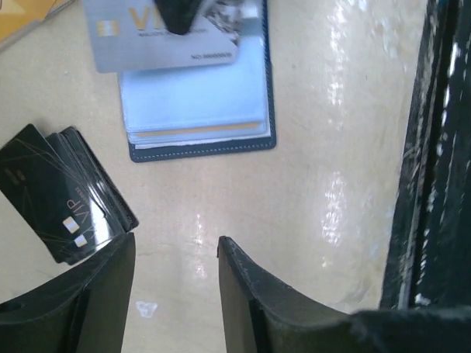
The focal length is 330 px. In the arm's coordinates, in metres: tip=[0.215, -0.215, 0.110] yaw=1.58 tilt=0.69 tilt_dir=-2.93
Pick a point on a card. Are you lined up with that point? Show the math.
Card: pixel (134, 44)
Where the gripper would land, going straight down: (203, 199)
Gap right in the image: about -0.040 m
Gap up in the image: about 0.101 m
Image right, in the arm's axes = (cos(yaw), sin(yaw)) = (cos(1.58), sin(1.58)) = (-0.009, 1.000)
Image up, in the arm's axes = (-sin(yaw), cos(yaw)) = (-1.000, -0.009)
Move = gap right * image right + gap up * image up = -0.040 * (-0.009, 1.000) + 0.101 * (-1.000, -0.009) = (-0.101, -0.041) m
Goal = tip + move = (0.215, -0.215) + (-0.101, -0.041) = (0.114, -0.256) m
Distance to move = sqrt((-0.101)^2 + (-0.041)^2) = 0.109 m
Lined up (within 0.02 m)? 0.109 >= 0.02, so no
